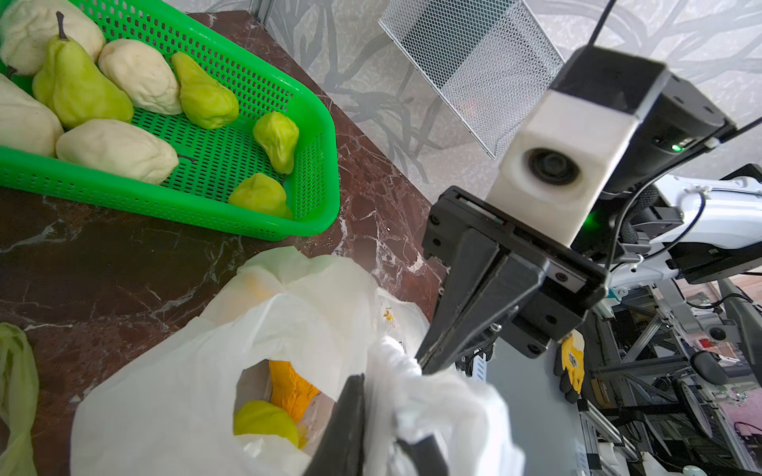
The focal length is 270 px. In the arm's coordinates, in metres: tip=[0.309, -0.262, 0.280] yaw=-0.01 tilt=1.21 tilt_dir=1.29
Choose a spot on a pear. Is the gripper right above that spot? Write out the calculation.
Pear: at (264, 420)
Spot straight below the gripper: (379, 387)
Error right in the picture ≈ 0.020 m (measured parallel to the ground, though from here the point appears left of the landing spot)
Error up in the picture ≈ 0.006 m (measured parallel to the ground, though from here the point appears below the landing spot)
Picture right, in the arm's axes = (cos(yaw), sin(yaw)) = (cos(-0.01), sin(-0.01)) = (1.000, -0.010)
Picture up, in the arm's axes = (-sin(yaw), cos(yaw)) = (0.010, 1.000)
Move = error right · picture right + error up · picture up = 0.020 · (1.000, -0.010) + 0.006 · (0.010, 1.000) = (0.020, 0.006) m
Goal = tip + move = (0.309, -0.262) + (0.020, 0.006) = (0.329, -0.256) m
Distance to move = √(0.020² + 0.006²) = 0.021 m
Lined up (within 0.02 m)? 0.021 ≥ 0.02, so no
